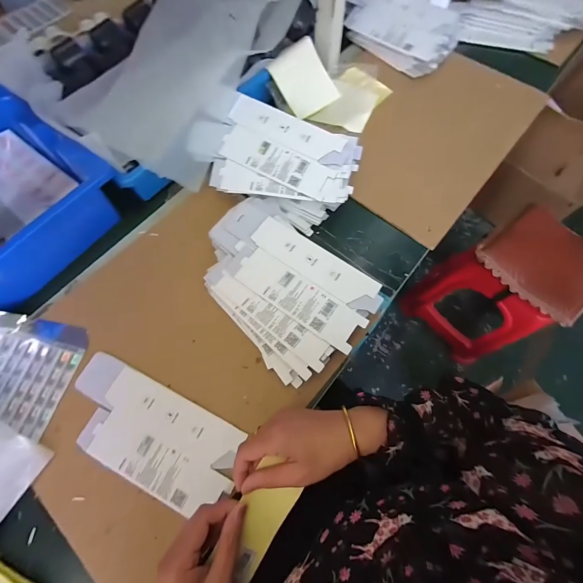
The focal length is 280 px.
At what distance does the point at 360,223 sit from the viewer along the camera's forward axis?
524 millimetres

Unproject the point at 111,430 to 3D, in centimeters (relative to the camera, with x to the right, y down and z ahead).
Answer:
(-25.6, 19.8, 40.2)

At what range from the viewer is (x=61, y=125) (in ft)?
1.466

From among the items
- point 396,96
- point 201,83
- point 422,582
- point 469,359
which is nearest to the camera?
point 422,582

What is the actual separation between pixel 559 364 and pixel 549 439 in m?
1.302

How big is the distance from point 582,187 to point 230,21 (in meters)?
1.294

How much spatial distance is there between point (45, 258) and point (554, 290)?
122.9 centimetres

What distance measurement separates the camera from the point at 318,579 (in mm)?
245

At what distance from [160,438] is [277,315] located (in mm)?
237

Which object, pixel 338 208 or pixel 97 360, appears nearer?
pixel 97 360

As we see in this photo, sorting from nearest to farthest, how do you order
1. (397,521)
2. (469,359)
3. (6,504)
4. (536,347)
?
(397,521)
(6,504)
(469,359)
(536,347)

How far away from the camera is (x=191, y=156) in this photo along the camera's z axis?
50.0 cm

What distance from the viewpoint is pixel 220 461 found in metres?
0.388

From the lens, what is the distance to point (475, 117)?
2.203 ft

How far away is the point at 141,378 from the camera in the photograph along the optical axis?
423 millimetres

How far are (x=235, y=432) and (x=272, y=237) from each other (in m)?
0.296

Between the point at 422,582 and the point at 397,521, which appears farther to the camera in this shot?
the point at 397,521

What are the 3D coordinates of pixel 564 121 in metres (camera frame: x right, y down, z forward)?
(0.963, -0.598, 0.992)

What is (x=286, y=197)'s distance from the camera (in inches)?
19.27

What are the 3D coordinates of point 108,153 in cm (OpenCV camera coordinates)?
(-29.8, -22.5, 45.9)

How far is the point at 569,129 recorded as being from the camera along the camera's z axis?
0.990 metres

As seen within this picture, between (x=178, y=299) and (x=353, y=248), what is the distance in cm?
31.4

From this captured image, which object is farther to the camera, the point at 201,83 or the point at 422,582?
the point at 201,83
